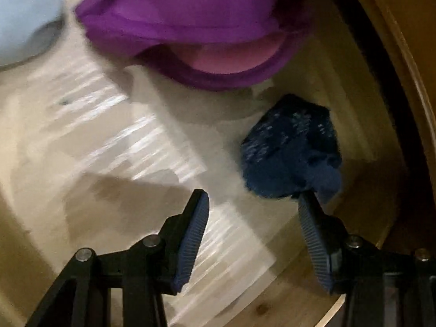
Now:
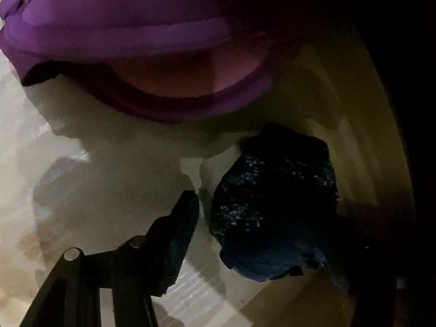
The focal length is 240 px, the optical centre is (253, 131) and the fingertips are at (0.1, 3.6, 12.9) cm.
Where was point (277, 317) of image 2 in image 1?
[295, 257]
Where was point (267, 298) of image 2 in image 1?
[287, 238]
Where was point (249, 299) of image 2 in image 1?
[273, 235]
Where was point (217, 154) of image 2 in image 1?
[248, 116]
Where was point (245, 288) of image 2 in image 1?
[270, 223]
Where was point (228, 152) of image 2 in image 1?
[256, 116]
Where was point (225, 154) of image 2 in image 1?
[254, 117]
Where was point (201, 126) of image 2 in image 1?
[236, 94]
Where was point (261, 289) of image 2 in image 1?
[282, 226]
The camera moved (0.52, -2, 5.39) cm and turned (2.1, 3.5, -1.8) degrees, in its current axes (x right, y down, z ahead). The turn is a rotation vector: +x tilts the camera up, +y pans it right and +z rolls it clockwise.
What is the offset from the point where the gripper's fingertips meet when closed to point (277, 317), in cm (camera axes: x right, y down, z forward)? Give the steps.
In image 1: (295, 257)
Lens distortion: too large to triangulate
Depth ≈ 13.5 cm
Right of the camera ≈ 1.8 cm
Down from the camera ≈ 13.6 cm
Offset = (right, down, depth) - fingertips = (1.8, 13.6, 13.5) - (0.1, 3.6, 12.9) = (1.7, 10.0, 0.6) cm
Between the fingers? no
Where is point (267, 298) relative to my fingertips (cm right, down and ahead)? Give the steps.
In image 1: (287, 238)
Lens distortion: too large to triangulate
Depth ≈ 14.9 cm
Right of the camera ≈ 1.1 cm
Down from the camera ≈ 12.6 cm
Offset = (right, down, depth) - fingertips = (1.1, 12.6, 14.9) - (0.1, 3.6, 12.9) = (1.0, 9.0, 2.0) cm
Between the fingers? no
